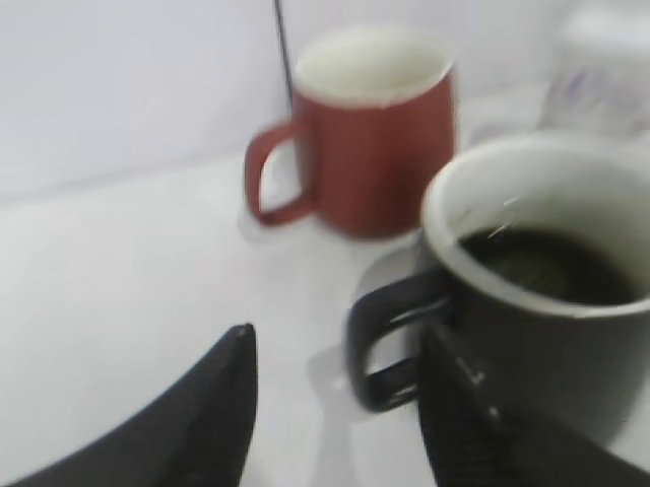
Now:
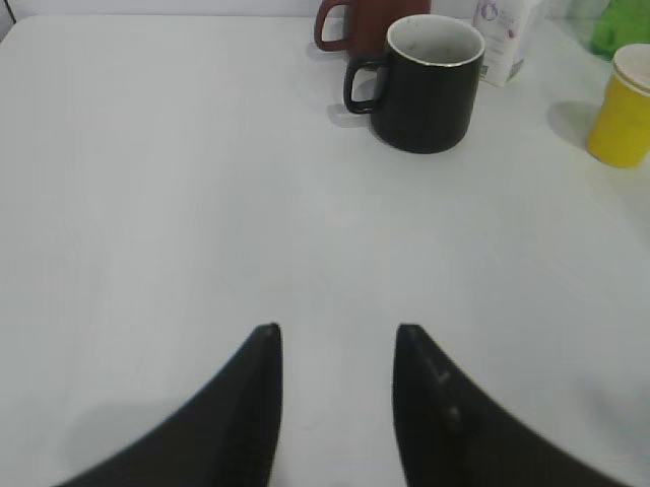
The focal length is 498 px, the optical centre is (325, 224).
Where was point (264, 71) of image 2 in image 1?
[162, 298]
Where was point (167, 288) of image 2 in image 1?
out of view
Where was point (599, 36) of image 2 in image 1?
out of view
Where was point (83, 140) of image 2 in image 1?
out of view
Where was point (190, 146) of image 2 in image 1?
out of view
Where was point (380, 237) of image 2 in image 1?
out of view
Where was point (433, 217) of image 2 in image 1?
out of view
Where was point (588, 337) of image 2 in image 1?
out of view
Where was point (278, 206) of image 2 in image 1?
out of view
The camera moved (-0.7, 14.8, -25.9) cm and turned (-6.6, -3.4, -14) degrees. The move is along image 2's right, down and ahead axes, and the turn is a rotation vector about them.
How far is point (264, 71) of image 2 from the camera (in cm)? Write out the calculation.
Match in image 1: (162, 298)
Lens distortion: small
With the camera's turn undone = (162, 298) rotated by (6.6, 3.4, 14) degrees = (189, 203)
Parallax in y = 203 − 71 = 132 px
Pixels from centre = 203 − 224 = -21 px
Depth = (focal length × move down − pixels from centre × move ahead) ÷ parallax = (498 × 14.8 − (-21) × (-25.9)) ÷ 132 = (7370.4 − 543.9) ÷ 132 = 6826.5 ÷ 132 = 51.7 cm
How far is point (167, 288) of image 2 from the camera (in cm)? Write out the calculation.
Match in image 1: out of view, so can't triangulate
Estimated depth ≈ 33.5 cm
